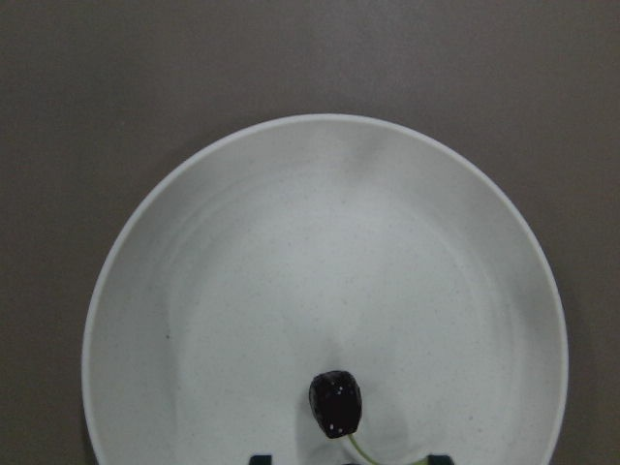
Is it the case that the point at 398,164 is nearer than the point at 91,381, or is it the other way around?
the point at 91,381

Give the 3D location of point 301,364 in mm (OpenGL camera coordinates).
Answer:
(-4, -60, -201)

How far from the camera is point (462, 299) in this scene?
0.210 meters

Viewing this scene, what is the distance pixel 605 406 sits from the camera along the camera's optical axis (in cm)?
21.9

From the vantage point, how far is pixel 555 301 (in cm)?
19.2

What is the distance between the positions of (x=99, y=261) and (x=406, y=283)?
0.459 feet

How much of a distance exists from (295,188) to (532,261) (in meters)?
0.109

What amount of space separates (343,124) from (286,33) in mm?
66

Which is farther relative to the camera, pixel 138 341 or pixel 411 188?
pixel 411 188

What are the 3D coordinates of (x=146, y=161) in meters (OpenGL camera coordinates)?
(-0.076, 0.032, -0.208)

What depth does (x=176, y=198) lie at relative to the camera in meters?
0.185

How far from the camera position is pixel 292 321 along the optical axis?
20.2 cm

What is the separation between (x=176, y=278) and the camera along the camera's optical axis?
0.638 ft

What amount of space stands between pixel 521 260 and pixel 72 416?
0.207 metres

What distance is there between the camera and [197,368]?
0.640ft

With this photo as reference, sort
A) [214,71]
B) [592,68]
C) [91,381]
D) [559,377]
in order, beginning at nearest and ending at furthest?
[91,381] < [559,377] < [214,71] < [592,68]

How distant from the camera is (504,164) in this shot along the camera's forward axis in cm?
22.8

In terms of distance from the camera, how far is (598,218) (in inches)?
9.06

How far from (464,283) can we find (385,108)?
0.094 metres

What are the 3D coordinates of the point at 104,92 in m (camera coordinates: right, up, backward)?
(-0.097, 0.065, -0.210)

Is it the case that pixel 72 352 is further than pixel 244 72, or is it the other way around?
pixel 244 72

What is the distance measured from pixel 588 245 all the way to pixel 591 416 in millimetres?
84

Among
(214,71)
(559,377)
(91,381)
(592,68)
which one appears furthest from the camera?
(592,68)
